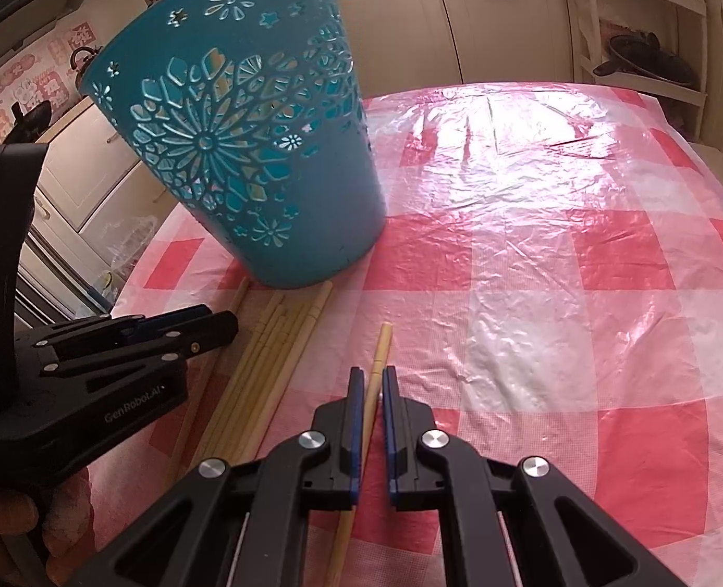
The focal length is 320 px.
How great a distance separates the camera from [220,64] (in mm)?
80

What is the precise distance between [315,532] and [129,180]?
4.299 ft

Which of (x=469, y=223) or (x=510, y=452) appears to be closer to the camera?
(x=510, y=452)

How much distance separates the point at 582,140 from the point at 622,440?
0.21 meters

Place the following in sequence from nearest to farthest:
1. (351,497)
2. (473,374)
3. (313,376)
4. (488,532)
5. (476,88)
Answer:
(488,532)
(351,497)
(473,374)
(313,376)
(476,88)

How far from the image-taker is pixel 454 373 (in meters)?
0.12

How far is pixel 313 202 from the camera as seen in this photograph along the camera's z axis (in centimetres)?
14.0

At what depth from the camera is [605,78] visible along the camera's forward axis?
0.43 metres

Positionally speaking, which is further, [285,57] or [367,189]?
[367,189]

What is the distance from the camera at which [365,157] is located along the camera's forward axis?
5.94 inches

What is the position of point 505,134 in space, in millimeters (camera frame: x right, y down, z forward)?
(111, -125, 210)

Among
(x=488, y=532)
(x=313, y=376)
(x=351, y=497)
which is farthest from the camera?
(x=313, y=376)

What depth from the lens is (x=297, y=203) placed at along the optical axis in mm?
137

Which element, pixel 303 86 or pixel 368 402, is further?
pixel 368 402

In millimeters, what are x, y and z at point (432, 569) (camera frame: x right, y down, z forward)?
(23, 95, 78)

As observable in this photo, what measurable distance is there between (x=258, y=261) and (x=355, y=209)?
58 millimetres

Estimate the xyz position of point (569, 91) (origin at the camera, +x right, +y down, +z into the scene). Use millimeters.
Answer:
(208, -208, 226)

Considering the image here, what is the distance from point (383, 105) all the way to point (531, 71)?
794 millimetres

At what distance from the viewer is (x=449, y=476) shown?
0.208ft

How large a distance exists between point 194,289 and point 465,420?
202 mm

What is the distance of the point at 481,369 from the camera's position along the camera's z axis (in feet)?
0.39

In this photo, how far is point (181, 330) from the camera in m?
0.14

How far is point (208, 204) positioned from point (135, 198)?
3.947 feet
